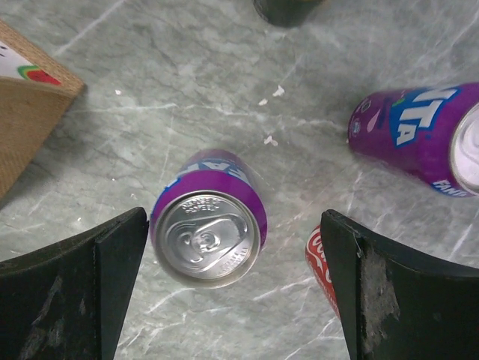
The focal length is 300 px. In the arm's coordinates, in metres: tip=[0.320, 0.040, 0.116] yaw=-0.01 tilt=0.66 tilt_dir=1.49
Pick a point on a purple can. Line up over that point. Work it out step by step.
Purple can: at (208, 228)
Going straight down, the gripper lands at: (239, 211)
Offset right in the image ≈ -0.016 m
Offset up in the image ≈ -0.007 m
Image right, in the arm's axes = (cos(yaw), sin(yaw)) = (cos(-0.01), sin(-0.01)) = (1.000, -0.010)
Image up, in the arm's axes = (-sin(yaw), cos(yaw)) = (0.010, 1.000)
Move = offset right * image right + offset up * image up = -0.016 * (1.000, -0.010) + (-0.007) * (0.010, 1.000) = (-0.016, -0.007) m
Goal = tip + move = (0.320, 0.040) + (-0.016, -0.007) = (0.304, 0.033) m
Length of the move = sqrt((-0.016)^2 + (-0.007)^2) = 0.017 m
Lined up before moving (within 0.02 m)? 0.017 < 0.02, so yes
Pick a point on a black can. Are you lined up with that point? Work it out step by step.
Black can: at (280, 13)
Going straight down, the gripper lands at: (239, 211)
Offset right in the image ≈ 0.031 m
Offset up in the image ≈ 0.116 m
Image right, in the arm's axes = (cos(yaw), sin(yaw)) = (cos(-0.01), sin(-0.01)) = (1.000, -0.010)
Image up, in the arm's axes = (-sin(yaw), cos(yaw)) = (0.010, 1.000)
Move = offset right * image right + offset up * image up = 0.031 * (1.000, -0.010) + 0.116 * (0.010, 1.000) = (0.032, 0.116) m
Goal = tip + move = (0.320, 0.040) + (0.032, 0.116) = (0.352, 0.156) m
Length of the move = sqrt(0.032^2 + 0.116^2) = 0.120 m
Lined up (within 0.02 m)? 0.120 >= 0.02, so no
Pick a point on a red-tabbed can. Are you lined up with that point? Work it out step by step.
Red-tabbed can: at (315, 253)
Going straight down, the gripper lands at: (239, 211)
Offset right in the image ≈ 0.067 m
Offset up in the image ≈ -0.065 m
Image right, in the arm's axes = (cos(yaw), sin(yaw)) = (cos(-0.01), sin(-0.01)) = (1.000, -0.010)
Image up, in the arm's axes = (-sin(yaw), cos(yaw)) = (0.010, 1.000)
Move = offset right * image right + offset up * image up = 0.067 * (1.000, -0.010) + (-0.065) * (0.010, 1.000) = (0.066, -0.066) m
Goal = tip + move = (0.320, 0.040) + (0.066, -0.066) = (0.386, -0.026) m
Length of the move = sqrt(0.066^2 + (-0.066)^2) = 0.093 m
Lined up (within 0.02 m)? 0.093 >= 0.02, so no
